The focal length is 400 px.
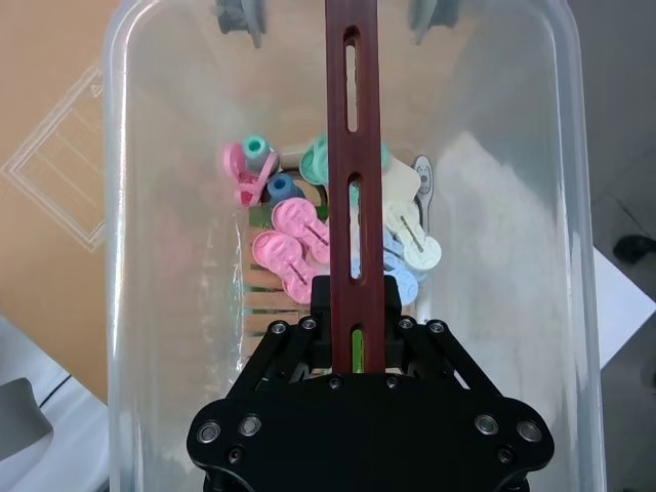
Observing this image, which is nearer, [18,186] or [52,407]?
[18,186]

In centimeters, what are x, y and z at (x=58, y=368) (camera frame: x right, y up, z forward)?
(-42.3, -19.3, 63.1)

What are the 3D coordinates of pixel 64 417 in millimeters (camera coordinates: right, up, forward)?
(-420, -274, 639)

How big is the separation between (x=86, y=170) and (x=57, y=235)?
8.7 cm

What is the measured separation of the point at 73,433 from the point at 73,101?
1.864ft

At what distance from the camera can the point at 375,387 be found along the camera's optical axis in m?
0.120

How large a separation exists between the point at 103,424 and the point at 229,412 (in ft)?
2.606

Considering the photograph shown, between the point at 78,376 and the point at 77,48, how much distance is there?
1.324 feet

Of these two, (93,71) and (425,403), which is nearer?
(425,403)

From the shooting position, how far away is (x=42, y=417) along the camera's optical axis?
1.711ft

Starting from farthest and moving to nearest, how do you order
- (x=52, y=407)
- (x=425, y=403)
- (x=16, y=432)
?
(x=52, y=407) → (x=16, y=432) → (x=425, y=403)

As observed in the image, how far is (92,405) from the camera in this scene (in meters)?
0.694

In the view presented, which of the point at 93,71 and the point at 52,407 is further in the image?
the point at 52,407

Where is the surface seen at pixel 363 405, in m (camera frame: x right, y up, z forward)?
(0.011, -0.045, 0.115)

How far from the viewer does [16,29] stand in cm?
48.4

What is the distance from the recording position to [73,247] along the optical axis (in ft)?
1.613

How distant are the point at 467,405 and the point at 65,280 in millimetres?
525

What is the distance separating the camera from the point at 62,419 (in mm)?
638

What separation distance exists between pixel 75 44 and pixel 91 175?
0.159 meters

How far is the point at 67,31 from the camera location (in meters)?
0.483

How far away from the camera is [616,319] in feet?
1.540

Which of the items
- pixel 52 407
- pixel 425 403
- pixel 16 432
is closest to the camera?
pixel 425 403

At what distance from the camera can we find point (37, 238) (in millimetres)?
491
